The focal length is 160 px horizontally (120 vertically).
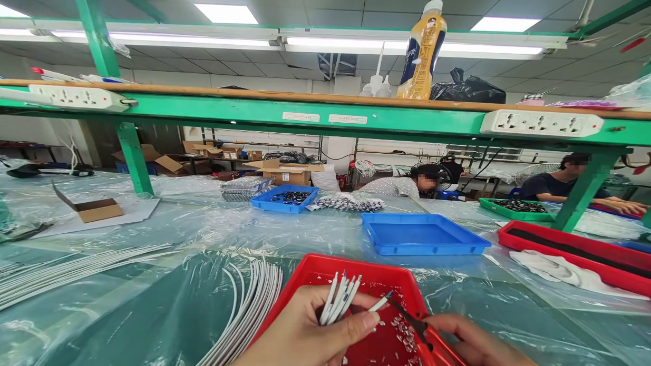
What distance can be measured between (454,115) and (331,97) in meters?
0.24

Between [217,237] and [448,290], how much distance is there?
643 mm

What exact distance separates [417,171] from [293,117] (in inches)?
45.76

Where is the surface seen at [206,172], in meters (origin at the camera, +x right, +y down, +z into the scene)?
(-2.521, -0.317, 3.744)

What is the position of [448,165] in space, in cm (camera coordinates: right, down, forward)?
(192.9, -36.1, 240.9)

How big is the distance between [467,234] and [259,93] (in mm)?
840

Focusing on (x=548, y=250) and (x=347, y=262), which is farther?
(x=548, y=250)

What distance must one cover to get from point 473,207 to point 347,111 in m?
1.15

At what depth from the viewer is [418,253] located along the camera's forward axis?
19.19 inches

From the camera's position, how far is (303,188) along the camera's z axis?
1077 mm

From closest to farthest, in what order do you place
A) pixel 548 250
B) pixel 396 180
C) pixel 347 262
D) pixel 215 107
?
pixel 215 107 < pixel 347 262 < pixel 548 250 < pixel 396 180

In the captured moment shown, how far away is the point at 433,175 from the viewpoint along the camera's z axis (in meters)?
1.12

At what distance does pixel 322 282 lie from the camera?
0.39m

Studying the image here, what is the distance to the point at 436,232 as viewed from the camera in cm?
63.2

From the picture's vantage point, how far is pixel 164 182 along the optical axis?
1.07 metres

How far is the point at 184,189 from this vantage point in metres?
1.02

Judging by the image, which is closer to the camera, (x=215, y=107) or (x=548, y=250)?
(x=215, y=107)

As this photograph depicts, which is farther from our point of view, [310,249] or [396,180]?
[396,180]

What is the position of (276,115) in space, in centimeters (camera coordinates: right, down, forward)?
(-9.8, -18.2, 33.9)

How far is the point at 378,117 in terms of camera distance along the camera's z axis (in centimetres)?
31.1

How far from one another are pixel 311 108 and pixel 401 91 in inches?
7.35

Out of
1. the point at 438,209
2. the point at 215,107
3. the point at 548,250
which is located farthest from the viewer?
the point at 438,209

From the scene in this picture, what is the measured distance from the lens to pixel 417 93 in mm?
299
